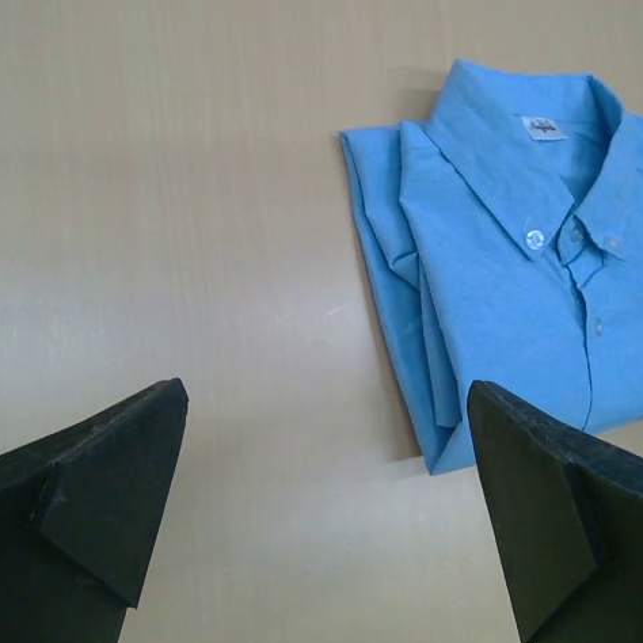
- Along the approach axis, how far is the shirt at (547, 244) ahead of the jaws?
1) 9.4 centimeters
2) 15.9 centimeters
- 2)
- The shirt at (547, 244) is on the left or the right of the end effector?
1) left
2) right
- 2)
